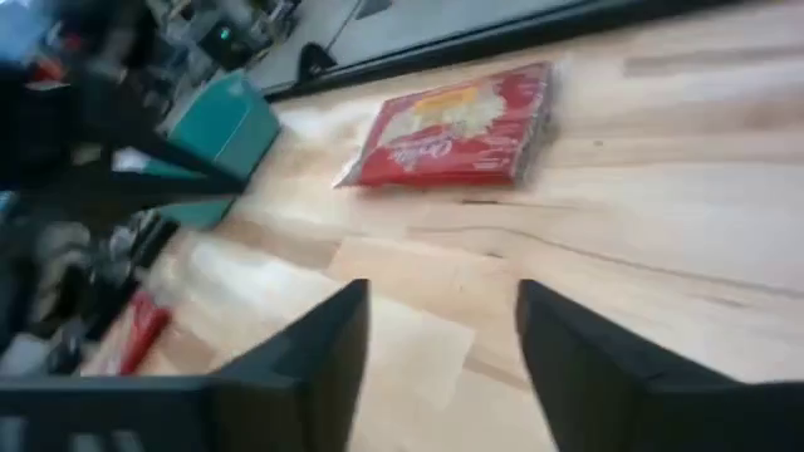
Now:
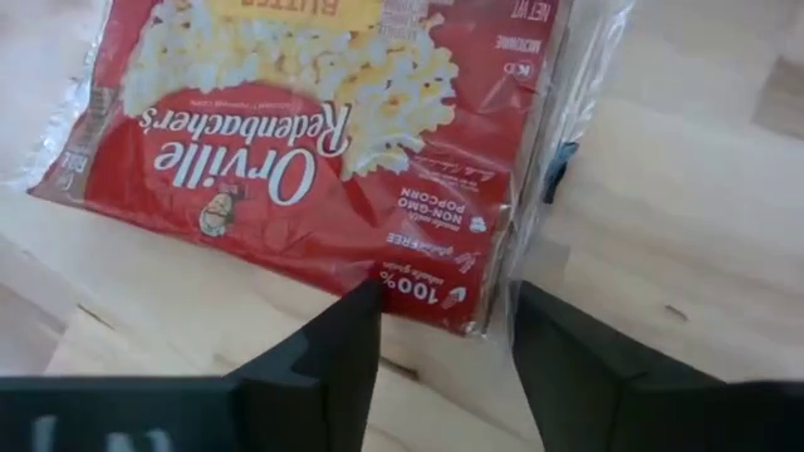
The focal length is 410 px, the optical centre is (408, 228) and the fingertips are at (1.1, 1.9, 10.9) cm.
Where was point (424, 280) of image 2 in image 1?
[491, 161]
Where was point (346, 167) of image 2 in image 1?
[462, 135]
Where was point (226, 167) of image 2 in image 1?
[415, 150]
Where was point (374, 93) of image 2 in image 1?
[474, 116]
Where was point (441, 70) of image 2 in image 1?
[499, 102]
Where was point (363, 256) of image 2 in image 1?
[468, 163]
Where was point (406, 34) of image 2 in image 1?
[486, 96]
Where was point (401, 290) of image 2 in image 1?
[483, 167]
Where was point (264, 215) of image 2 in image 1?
[431, 162]
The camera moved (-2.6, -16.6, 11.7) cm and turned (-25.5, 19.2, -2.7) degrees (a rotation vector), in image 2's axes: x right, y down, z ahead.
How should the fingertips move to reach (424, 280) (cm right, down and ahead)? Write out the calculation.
Same point in image 1: (491, 161)
Lens distortion: small
Corrected for the turn = (491, 161) rotated by (25.5, -19.2, 2.7) degrees = (361, -54)
Shift in y = -54 − 280 = -334 px
Pixels from centre = -54 − 228 = -282 px
Depth = (focal length × move down − pixels from centre × move ahead) ÷ shift = (410 × (-16.6) − (-282) × 11.7) ÷ (-334) = (-6806 − (-3299.4)) ÷ (-334) = -3506.6 ÷ (-334) = 10.5 cm
Right of the camera = (x − centre x) × depth ÷ focal length = (424 − 408) × 10.5 ÷ 410 = 0.4 cm
Down from the camera = (y − centre y) × depth ÷ focal length = (280 − 228) × 10.5 ÷ 410 = 1.3 cm
From the fingertips = (right, down, depth) − fingertips = (0.4, 1.3, 10.5) − (1.1, 1.9, 10.9) = (-0.7, -0.6, -0.4) cm
Between the fingers? yes
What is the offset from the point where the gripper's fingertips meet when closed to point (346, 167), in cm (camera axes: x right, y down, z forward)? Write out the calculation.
Same point in image 1: (462, 135)
Lens distortion: small
Corrected for the turn = (462, 135) rotated by (25.5, -19.2, 2.7) degrees = (327, -100)
Shift in y = -100 − 167 = -267 px
Pixels from centre = -100 − 228 = -328 px
Depth = (focal length × move down − pixels from centre × move ahead) ÷ shift = (410 × (-16.6) − (-328) × 11.7) ÷ (-267) = (-6806 − (-3837.6)) ÷ (-267) = -2968.4 ÷ (-267) = 11.1 cm
Right of the camera = (x − centre x) × depth ÷ focal length = (346 − 408) × 11.1 ÷ 410 = -1.7 cm
Down from the camera = (y − centre y) × depth ÷ focal length = (167 − 228) × 11.1 ÷ 410 = -1.7 cm
From the fingertips = (right, down, depth) − fingertips = (-1.7, -1.7, 11.1) − (1.1, 1.9, 10.9) = (-2.8, -3.6, 0.2) cm
Between the fingers? no
